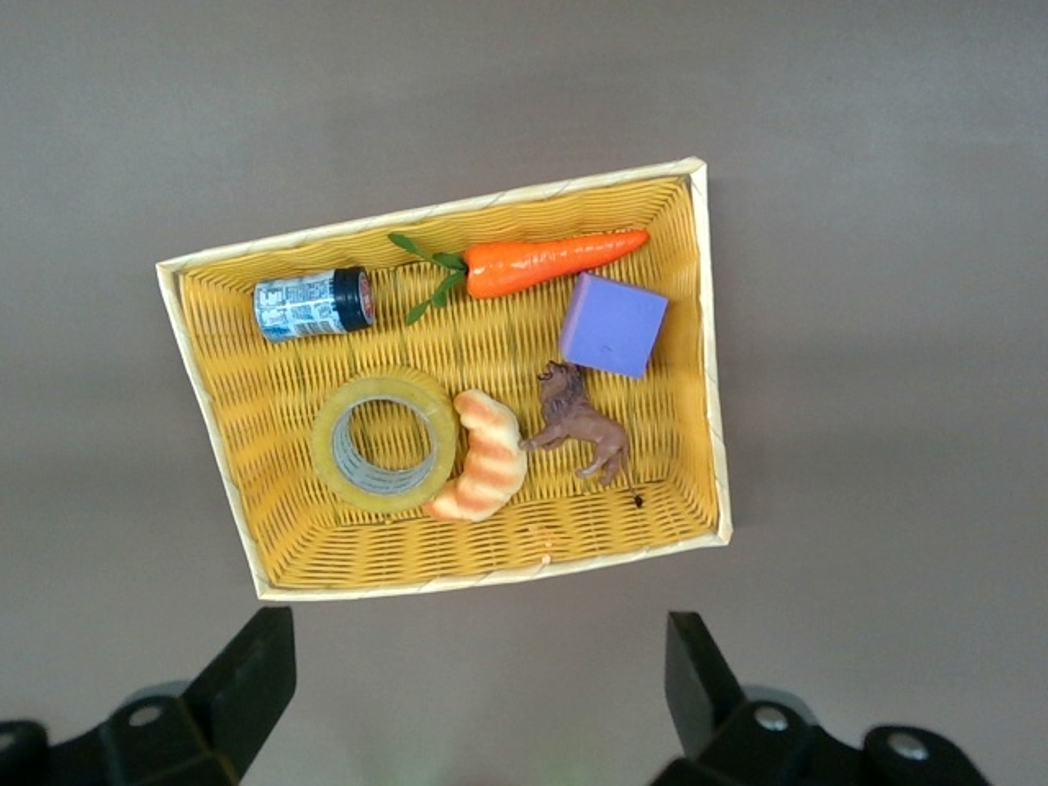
### Please check if the yellow basket seen at (315, 547)'s width goes beyond 18cm.
Yes.

### What's the distance to the croissant seen at (496, 462) from the camera position?
About 50.7cm.

### I need the width of the tape seen at (380, 490).
Probably around 11.1cm.

### Guess how far the tape seen at (380, 490) is from the lens.
Roughly 50.7cm from the viewpoint.

### Can you tell how far the yellow basket seen at (315, 547) is from the camera?
It's about 55.3cm away.

